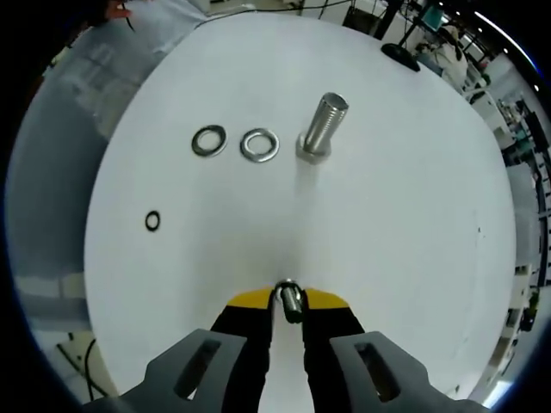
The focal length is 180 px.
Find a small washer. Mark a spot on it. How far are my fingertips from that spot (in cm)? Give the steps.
Where the fingertips would meet: at (287, 293), depth ≈ 12.5 cm
Small washer: at (250, 154), depth ≈ 15.5 cm
Ahead = object depth − fingertip depth = 15.5 − 12.5 = 3.0 cm
Right of the fingertips ≈ -3.2 cm
Down from the fingertips ≈ -11.1 cm
Straight-line distance = √(ahead² + right² + down²) = √(3.0² + (-3.2)² + (-11.1)²) = 11.9 cm
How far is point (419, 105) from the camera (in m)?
0.210
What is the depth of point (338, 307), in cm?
8.0
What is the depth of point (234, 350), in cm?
4.7
